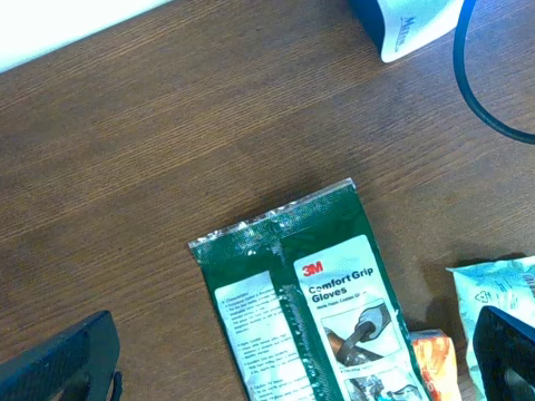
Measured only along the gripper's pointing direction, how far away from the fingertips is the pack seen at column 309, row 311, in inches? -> about 5.4 inches
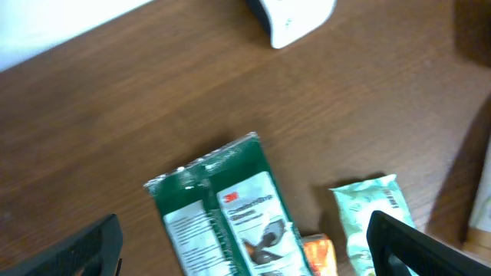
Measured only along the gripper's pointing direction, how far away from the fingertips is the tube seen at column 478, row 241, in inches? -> about 5.0 inches
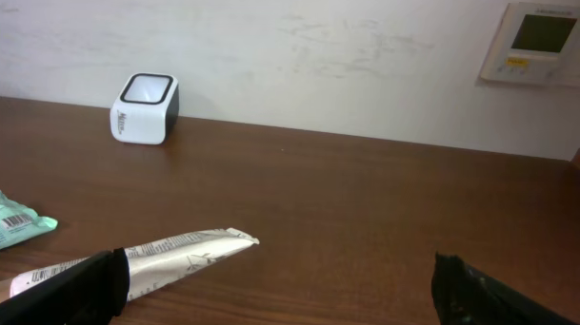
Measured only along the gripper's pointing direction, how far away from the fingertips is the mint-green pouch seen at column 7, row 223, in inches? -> about 6.8 inches
